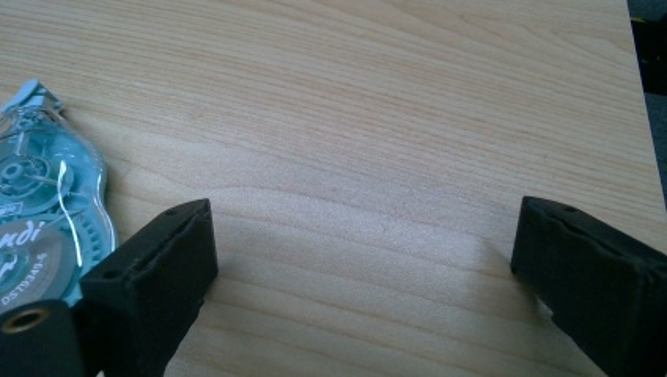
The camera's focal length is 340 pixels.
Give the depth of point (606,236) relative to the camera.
Around 64 mm
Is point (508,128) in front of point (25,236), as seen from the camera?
No
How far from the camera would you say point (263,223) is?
Around 109 mm
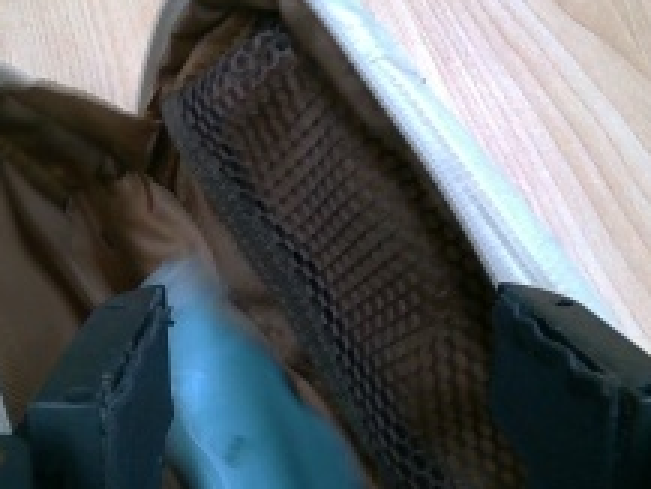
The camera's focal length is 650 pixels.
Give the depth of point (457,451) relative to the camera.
Around 115 mm
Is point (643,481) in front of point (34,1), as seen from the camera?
Yes
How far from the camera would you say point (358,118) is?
Around 131 mm
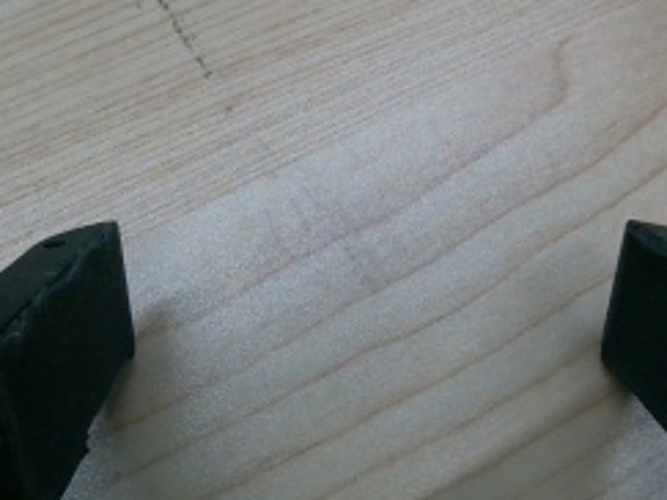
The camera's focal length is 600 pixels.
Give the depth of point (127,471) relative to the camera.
Around 91 mm
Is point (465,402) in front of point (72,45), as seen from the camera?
Yes
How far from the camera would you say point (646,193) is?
Around 116 mm
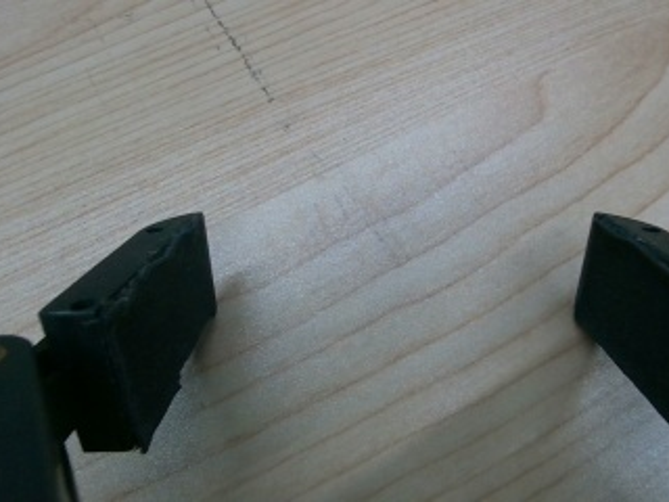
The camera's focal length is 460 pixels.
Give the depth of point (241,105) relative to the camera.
Around 127 mm
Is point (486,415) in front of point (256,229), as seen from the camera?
Yes
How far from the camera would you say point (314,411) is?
Around 93 mm
